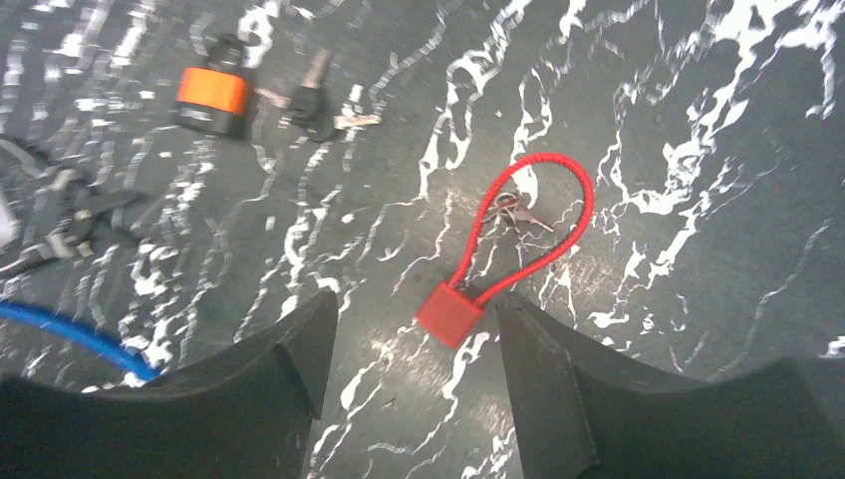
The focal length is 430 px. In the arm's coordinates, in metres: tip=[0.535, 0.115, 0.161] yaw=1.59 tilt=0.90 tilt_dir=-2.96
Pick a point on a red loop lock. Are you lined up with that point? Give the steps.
Red loop lock: at (449, 311)
Spot straight below the gripper: (451, 272)
Gap right in the picture ≈ 0.002 m
Gap up in the picture ≈ -0.024 m
Picture right, in the arm's axes = (cos(yaw), sin(yaw)) = (cos(1.59), sin(1.59)) = (-0.019, 1.000)
Picture up, in the arm's axes = (-sin(yaw), cos(yaw)) = (-1.000, -0.019)
Move = gap right * picture right + gap up * picture up = 0.002 * (-0.019, 1.000) + (-0.024) * (-1.000, -0.019) = (0.024, 0.002) m
Target = tip + move = (0.535, 0.115) + (0.024, 0.002) = (0.559, 0.117) m
Distance to move = sqrt(0.024^2 + 0.002^2) = 0.024 m
Lined up (within 0.02 m)? 0.024 >= 0.02, so no
